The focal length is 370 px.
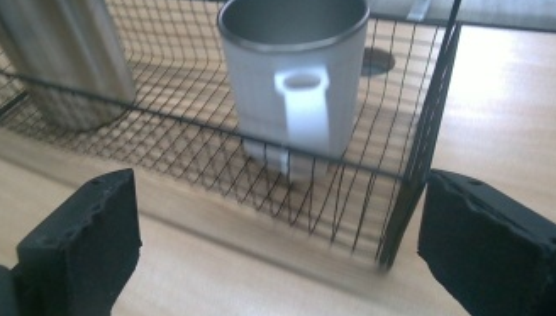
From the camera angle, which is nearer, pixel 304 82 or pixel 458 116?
pixel 304 82

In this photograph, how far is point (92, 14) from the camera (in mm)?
267

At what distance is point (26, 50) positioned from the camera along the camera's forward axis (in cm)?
25.4

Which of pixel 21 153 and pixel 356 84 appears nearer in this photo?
pixel 356 84

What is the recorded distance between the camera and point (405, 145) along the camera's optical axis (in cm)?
27.7

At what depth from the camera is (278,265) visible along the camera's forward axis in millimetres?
218

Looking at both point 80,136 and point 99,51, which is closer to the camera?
point 99,51

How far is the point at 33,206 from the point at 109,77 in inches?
4.64

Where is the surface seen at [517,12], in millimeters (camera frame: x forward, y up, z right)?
(1706, 631, 1039)

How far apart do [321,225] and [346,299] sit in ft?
0.159

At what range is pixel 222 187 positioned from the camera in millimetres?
259

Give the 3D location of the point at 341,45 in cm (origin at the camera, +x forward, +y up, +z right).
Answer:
(19.5, 5.8, 3.2)

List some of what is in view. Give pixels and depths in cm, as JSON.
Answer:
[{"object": "mug", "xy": [295, 58], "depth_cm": 19.3}]

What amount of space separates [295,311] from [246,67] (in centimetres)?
13.6

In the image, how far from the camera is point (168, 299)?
205 millimetres

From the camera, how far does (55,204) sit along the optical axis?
0.846 feet

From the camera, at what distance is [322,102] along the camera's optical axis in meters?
0.214

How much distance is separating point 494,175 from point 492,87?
9.9 cm
